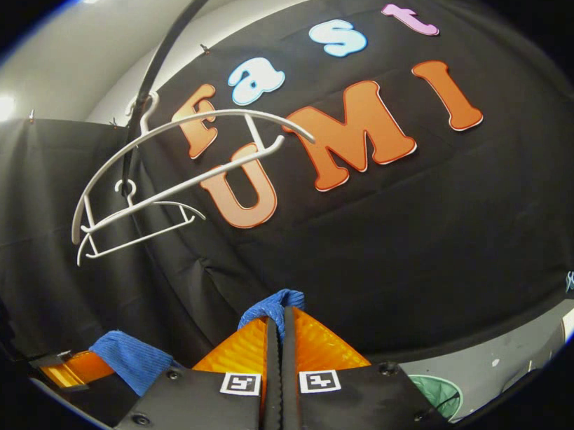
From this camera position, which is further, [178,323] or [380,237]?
[178,323]

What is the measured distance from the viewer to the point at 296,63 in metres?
0.68

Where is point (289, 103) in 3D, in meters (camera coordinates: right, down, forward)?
(0.012, -0.451, 0.717)

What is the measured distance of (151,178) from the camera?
0.89 metres

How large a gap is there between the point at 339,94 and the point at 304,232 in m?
0.57

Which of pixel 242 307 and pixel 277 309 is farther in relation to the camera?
pixel 242 307

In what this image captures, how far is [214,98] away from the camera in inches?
32.13

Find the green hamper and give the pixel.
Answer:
[439, 394]

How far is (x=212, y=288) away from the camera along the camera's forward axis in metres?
0.91

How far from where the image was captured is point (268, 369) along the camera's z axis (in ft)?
0.24

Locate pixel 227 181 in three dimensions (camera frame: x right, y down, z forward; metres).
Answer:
(-0.230, -0.147, 0.843)

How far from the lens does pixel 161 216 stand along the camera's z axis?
2.692 feet

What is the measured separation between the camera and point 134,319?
0.74m

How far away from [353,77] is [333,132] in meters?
0.26

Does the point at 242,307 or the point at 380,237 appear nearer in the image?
the point at 380,237

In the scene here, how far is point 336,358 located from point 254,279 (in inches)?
34.26

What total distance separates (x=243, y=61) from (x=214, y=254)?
973mm

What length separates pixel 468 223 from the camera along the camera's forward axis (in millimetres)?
590
